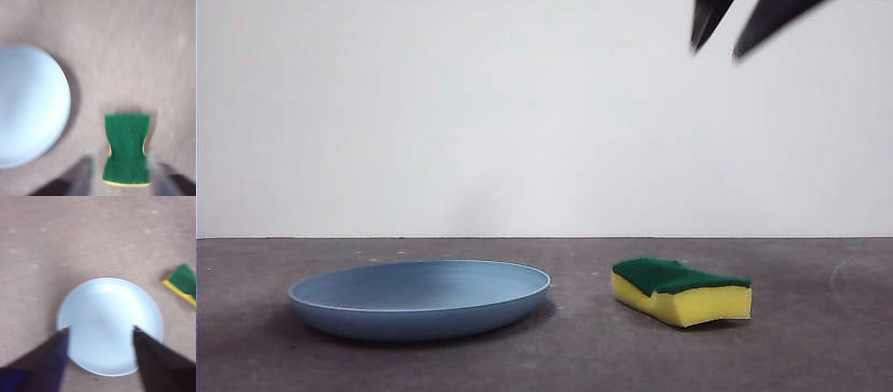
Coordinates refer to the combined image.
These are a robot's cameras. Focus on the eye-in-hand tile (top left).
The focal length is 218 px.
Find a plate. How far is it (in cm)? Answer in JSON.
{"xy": [11, 104], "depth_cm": 37.7}
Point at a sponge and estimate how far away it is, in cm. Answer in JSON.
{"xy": [126, 147], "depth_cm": 30.9}
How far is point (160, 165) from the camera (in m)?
0.12
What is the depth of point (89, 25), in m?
0.41
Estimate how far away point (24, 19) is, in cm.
42.9
